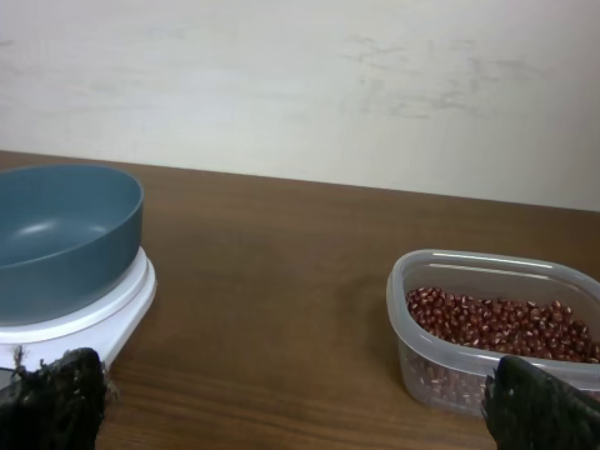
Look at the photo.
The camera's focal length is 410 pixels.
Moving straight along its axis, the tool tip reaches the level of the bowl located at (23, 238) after 25.2 cm.
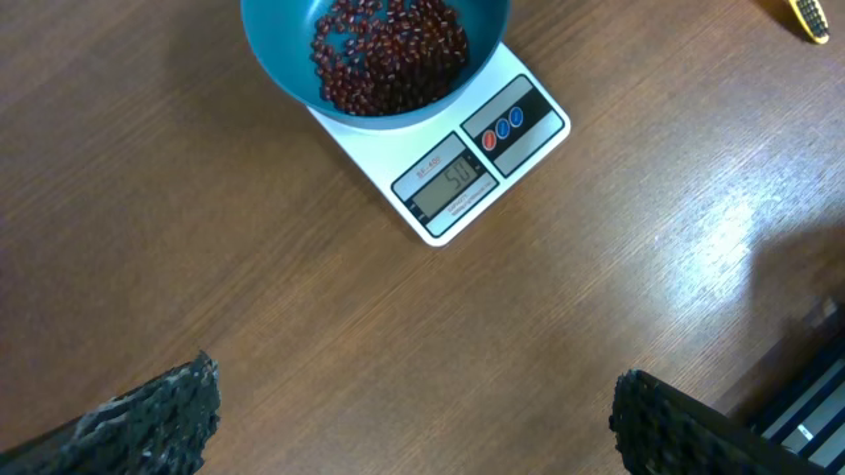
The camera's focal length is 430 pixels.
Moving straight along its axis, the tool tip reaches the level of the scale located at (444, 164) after 25.6 cm.
